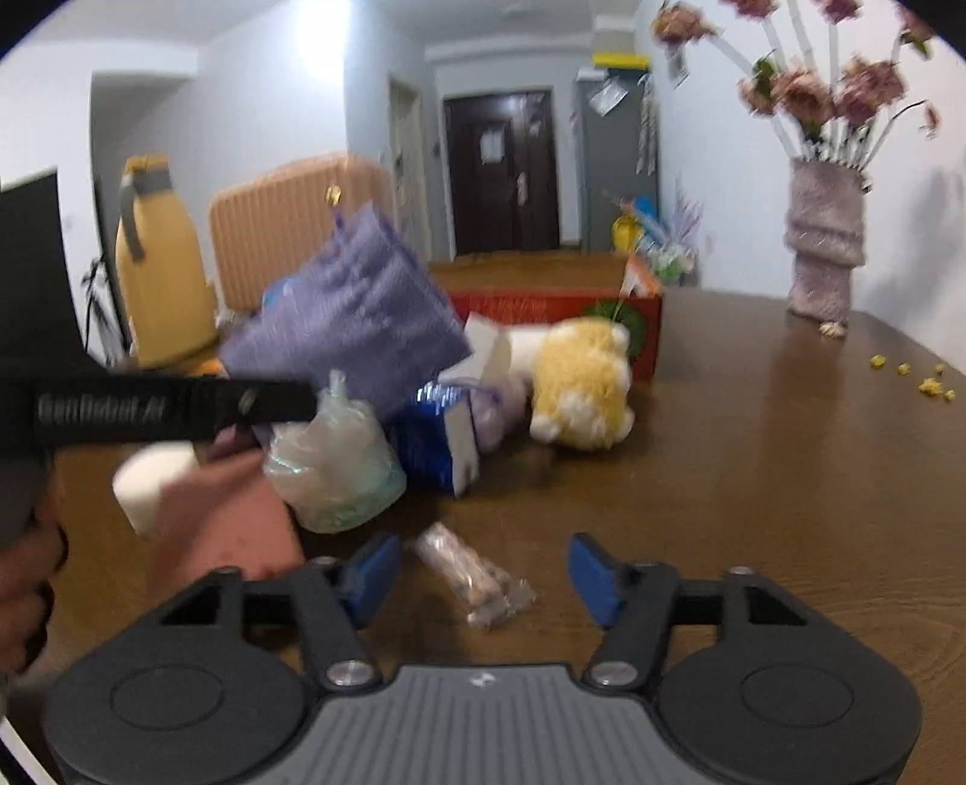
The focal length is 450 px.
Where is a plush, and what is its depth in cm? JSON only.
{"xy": [581, 369], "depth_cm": 23.8}
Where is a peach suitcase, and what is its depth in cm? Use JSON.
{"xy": [270, 224], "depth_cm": 58.2}
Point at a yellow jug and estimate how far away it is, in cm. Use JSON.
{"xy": [169, 295], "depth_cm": 48.7}
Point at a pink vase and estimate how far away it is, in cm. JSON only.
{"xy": [826, 214], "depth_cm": 41.4}
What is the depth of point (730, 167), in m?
1.243
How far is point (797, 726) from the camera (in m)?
0.038
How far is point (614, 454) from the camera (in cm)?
24.9
